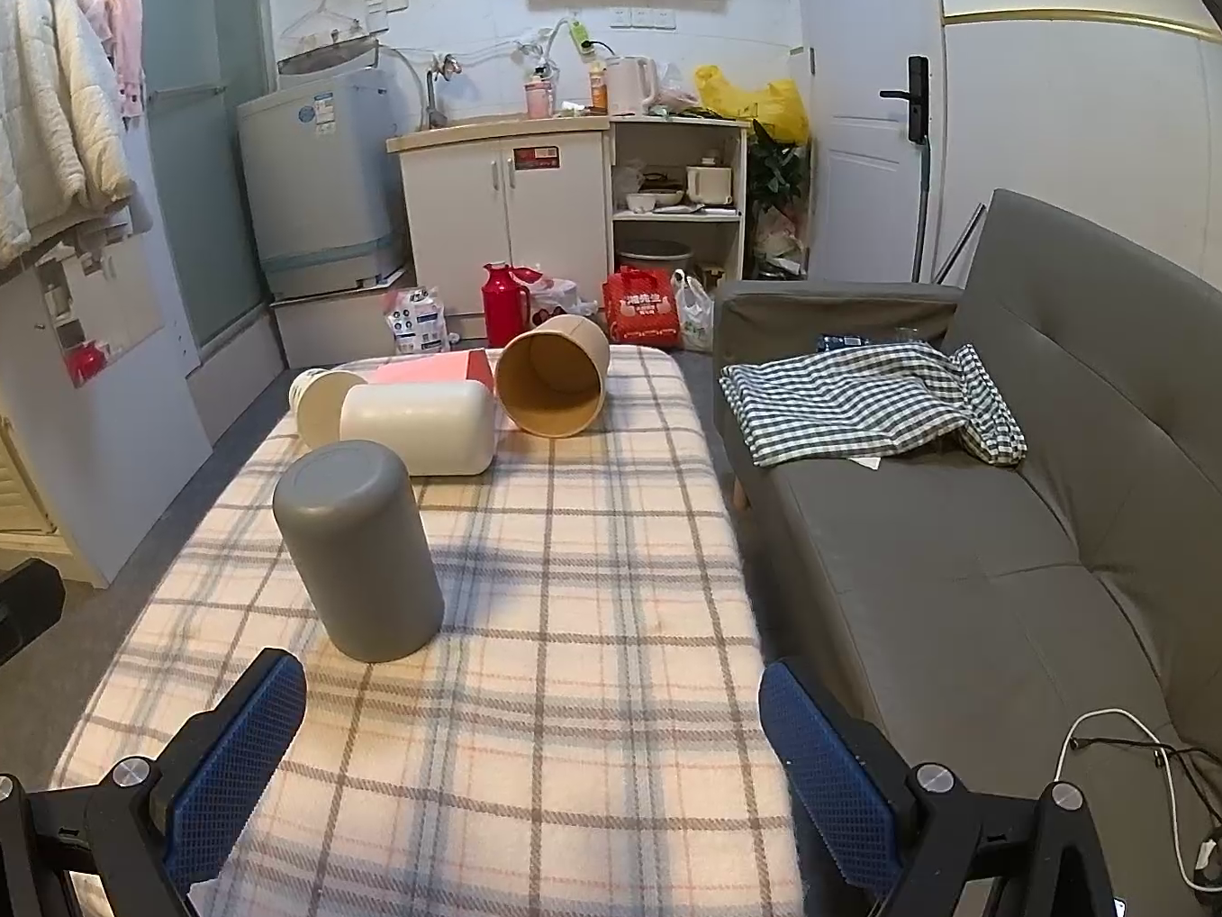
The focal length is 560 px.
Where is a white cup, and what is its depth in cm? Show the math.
Pixel: (317, 394)
Opposite edges: (302, 440), (335, 370)
Span in pixels = √((335 − 302)² + (440 − 370)²) = 77 px
Actual span ≈ 6.2 cm
Depth = focal length × actual span ÷ span in pixels = 560 × 6.2 ÷ 77 = 45.1 cm
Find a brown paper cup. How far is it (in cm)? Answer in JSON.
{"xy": [552, 373], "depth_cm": 50.4}
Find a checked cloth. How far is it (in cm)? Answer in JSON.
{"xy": [882, 397], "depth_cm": 76.8}
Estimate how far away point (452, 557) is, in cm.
34.6
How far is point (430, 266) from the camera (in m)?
1.85
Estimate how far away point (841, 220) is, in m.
1.51
